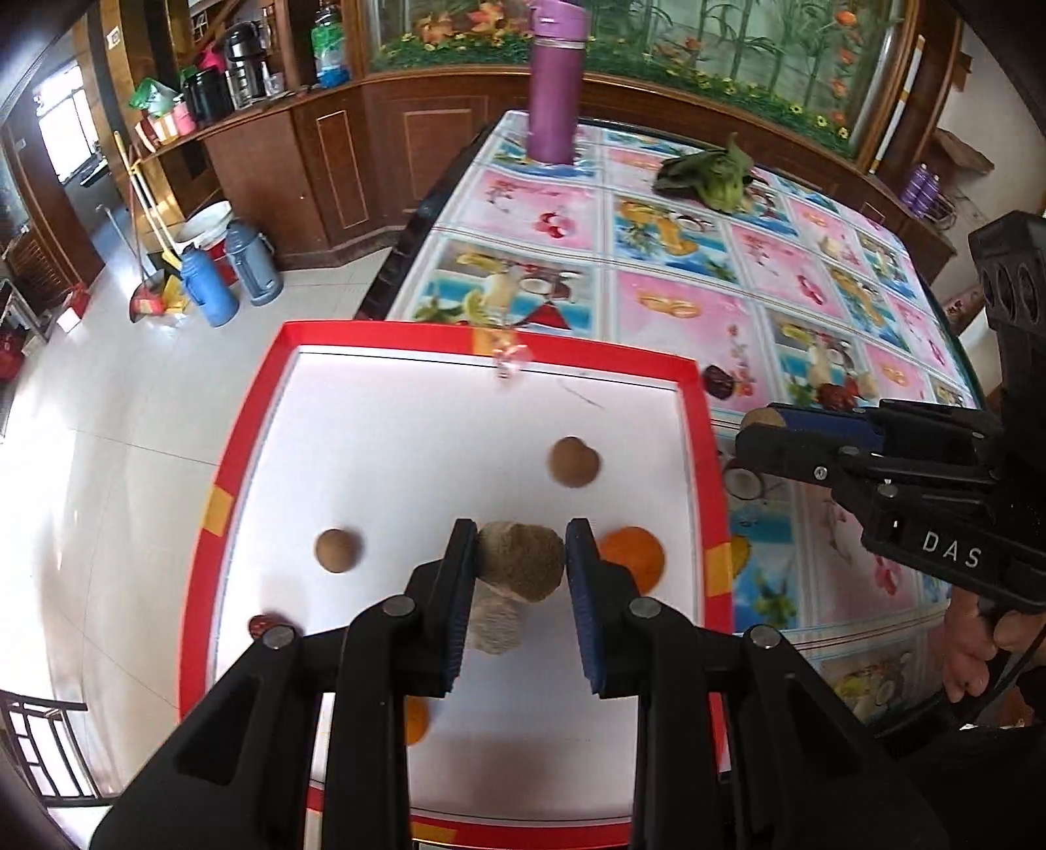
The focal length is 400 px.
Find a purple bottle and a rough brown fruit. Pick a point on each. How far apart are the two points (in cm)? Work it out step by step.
Purple bottle: pixel (554, 99), depth ≈ 34.6 cm
Rough brown fruit: pixel (575, 464), depth ≈ 19.6 cm
Offset across the image ≈ 40.0 cm
Depth offset = 34.6 − 19.6 = 15.0 cm
Distance = √(offset across the image² + depth offset²) = √(40.0² + 15.0²) = 42.7 cm
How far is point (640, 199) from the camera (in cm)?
38.7
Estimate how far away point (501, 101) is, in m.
0.944
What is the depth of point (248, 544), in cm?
17.9
